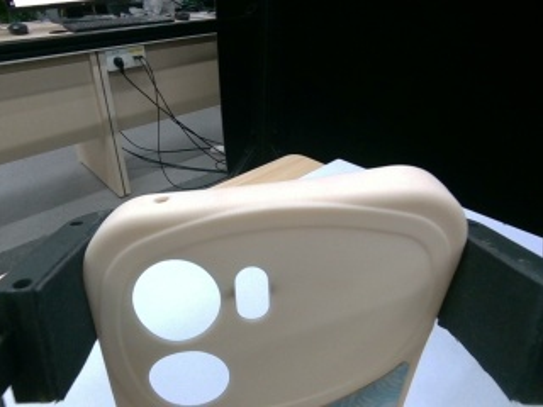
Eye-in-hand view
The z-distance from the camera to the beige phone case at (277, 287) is 0.080 m.
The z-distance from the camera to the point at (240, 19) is 1.251 m.
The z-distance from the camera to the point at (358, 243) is 0.079 m.
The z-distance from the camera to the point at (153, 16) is 1.603 m.
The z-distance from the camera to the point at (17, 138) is 1.352 m.
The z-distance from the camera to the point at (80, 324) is 0.074 m.
